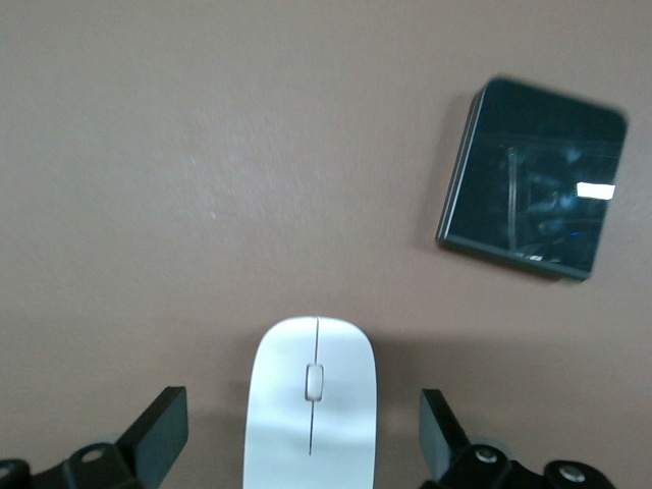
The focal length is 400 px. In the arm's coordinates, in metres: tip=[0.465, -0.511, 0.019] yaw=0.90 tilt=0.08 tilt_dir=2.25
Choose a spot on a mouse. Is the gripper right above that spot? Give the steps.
Mouse: pixel (311, 408)
Going straight down, the gripper lands at: (304, 395)
Error right in the picture: about 0.003 m
Error up in the picture: about -0.005 m
Picture right, in the arm's axes = (cos(yaw), sin(yaw)) = (cos(0.90), sin(0.90)) = (0.622, 0.783)
Picture up, in the arm's axes = (-sin(yaw), cos(yaw)) = (-0.783, 0.622)
Move = error right * picture right + error up * picture up = 0.003 * (0.622, 0.783) + (-0.005) * (-0.783, 0.622) = (0.006, -0.001) m
Goal = tip + move = (0.465, -0.511) + (0.006, -0.001) = (0.471, -0.512) m
Distance to move = sqrt(0.006^2 + (-0.001)^2) = 0.006 m
Lined up (within 0.02 m)? 0.006 < 0.02, so yes
